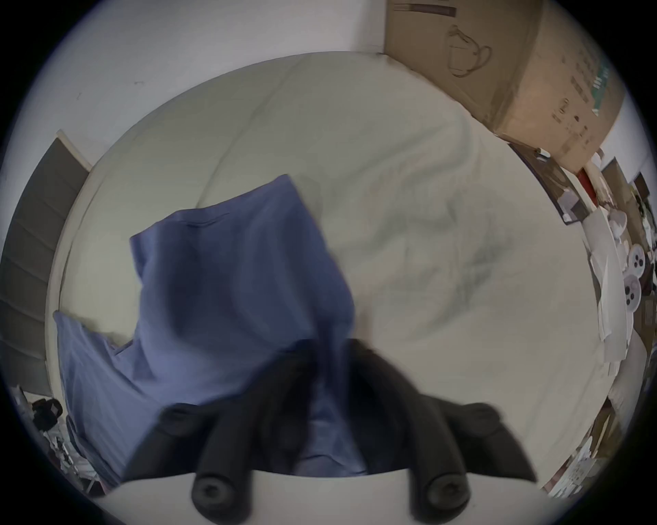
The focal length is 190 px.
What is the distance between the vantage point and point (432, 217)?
13.3cm

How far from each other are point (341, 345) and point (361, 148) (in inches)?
6.60

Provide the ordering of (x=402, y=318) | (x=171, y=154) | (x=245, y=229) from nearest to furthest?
(x=402, y=318) → (x=245, y=229) → (x=171, y=154)

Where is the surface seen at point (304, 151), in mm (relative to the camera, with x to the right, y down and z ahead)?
(-22, -105, 163)

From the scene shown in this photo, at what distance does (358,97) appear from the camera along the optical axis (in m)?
0.210

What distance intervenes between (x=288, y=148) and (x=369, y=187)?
0.092 m

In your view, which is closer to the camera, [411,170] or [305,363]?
[305,363]

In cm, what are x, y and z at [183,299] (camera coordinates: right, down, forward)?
(-10.4, 2.7, 11.3)

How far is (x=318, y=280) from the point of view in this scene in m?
0.120

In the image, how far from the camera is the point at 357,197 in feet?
0.462

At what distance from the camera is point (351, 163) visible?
0.508 ft

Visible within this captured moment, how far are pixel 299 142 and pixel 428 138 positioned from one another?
0.143 m

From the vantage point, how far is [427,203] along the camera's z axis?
0.137m

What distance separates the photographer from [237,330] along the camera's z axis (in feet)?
0.364

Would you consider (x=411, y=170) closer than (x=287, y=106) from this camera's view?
Yes

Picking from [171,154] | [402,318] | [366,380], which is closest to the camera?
[366,380]

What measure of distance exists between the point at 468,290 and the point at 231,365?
166 mm

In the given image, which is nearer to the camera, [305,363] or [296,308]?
[305,363]

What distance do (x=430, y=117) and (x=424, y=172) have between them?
0.131m

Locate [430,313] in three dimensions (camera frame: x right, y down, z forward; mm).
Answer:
(64, 32, 109)

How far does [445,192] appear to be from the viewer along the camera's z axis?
0.463 ft

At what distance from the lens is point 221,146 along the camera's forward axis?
0.180 meters
